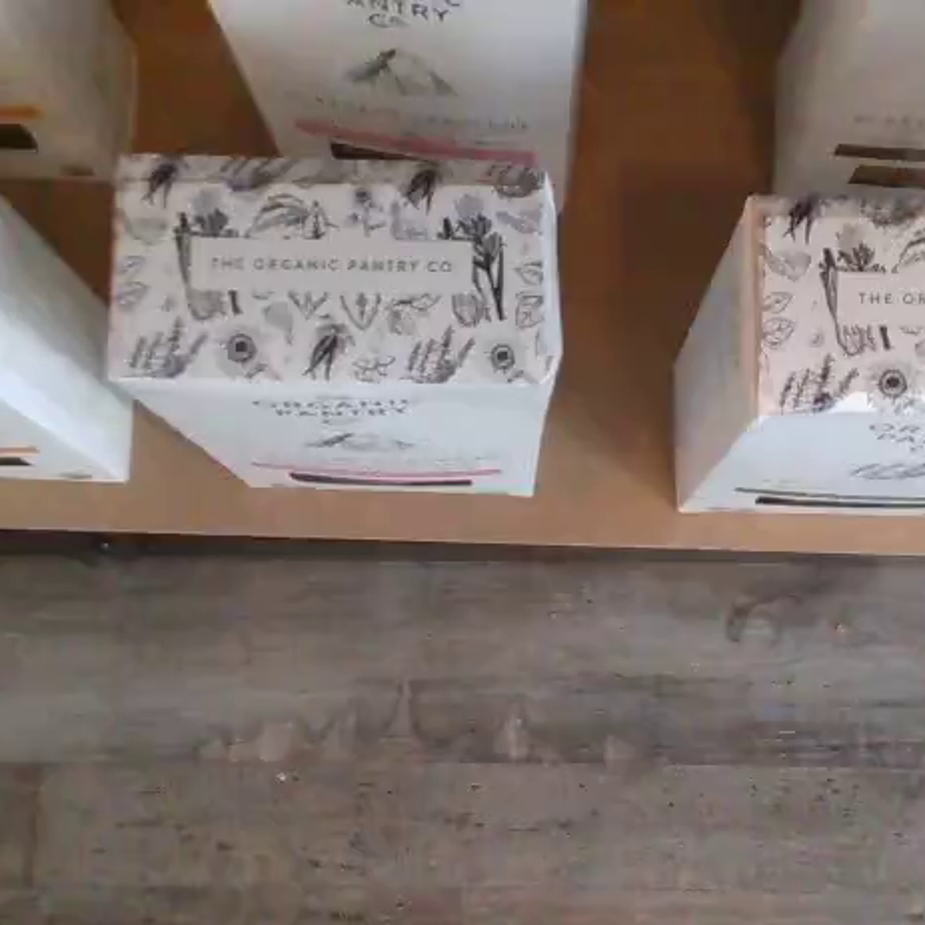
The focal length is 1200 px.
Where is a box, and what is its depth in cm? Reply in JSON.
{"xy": [340, 324], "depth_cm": 32.7}
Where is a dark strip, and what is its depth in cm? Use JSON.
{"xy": [896, 154], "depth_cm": 46.7}
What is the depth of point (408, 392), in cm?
33.6
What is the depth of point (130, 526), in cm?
50.3
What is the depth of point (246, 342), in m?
0.33
